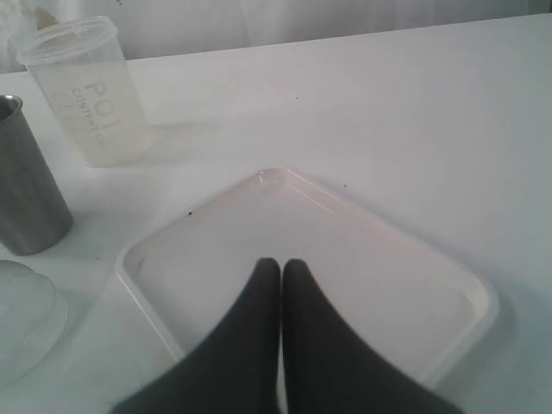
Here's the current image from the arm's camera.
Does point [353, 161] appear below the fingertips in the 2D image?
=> no
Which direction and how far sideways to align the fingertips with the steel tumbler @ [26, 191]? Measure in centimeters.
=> 20 to the left
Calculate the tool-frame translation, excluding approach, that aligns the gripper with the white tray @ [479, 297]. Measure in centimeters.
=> 13 to the right, then 9 down
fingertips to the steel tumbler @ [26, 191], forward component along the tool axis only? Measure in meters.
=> 0.23
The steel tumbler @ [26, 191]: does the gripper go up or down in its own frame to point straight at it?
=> down
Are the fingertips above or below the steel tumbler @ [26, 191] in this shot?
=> below
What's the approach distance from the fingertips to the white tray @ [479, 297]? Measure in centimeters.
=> 13
